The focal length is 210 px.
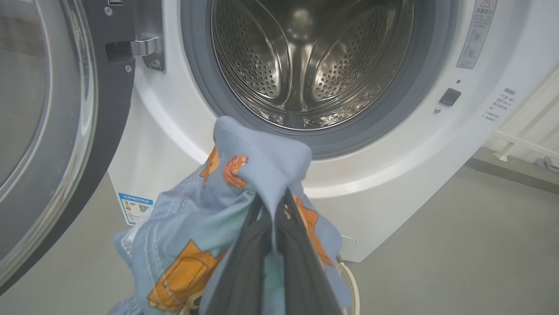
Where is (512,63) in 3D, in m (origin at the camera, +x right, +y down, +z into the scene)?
(0.290, -0.106, 0.254)

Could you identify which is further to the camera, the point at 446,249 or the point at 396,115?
the point at 446,249

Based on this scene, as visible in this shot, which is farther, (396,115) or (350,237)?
(350,237)

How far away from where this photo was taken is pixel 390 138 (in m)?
0.34

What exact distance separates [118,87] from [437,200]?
108.1 cm

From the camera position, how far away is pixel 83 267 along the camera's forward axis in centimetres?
41.3

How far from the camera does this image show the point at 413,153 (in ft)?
1.15

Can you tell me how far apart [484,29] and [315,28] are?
0.36m

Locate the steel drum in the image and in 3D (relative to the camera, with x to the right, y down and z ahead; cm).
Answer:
(305, 57), at (7.3, -24.6, 57.7)

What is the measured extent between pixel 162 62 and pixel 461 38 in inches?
14.35

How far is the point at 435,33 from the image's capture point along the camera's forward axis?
9.91 inches

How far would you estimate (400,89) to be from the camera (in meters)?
0.31

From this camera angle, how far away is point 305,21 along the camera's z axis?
52.3 centimetres

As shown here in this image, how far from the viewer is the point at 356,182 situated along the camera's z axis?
1.292 feet

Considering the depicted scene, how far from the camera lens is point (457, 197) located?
932 mm

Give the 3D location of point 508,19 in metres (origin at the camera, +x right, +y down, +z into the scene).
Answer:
(0.266, -0.150, 0.235)

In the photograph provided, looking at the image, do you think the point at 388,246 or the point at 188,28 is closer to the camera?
the point at 188,28

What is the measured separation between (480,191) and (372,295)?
928 millimetres
